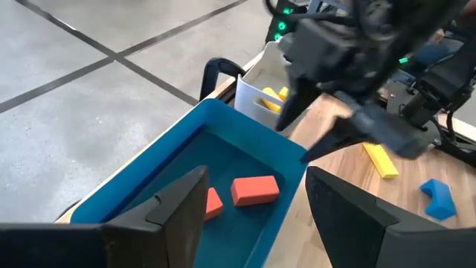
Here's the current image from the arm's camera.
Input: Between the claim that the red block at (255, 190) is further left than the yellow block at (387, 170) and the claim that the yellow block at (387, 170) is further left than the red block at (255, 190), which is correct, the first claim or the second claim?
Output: The first claim
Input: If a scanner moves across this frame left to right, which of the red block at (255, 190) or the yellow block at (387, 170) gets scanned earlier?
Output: The red block
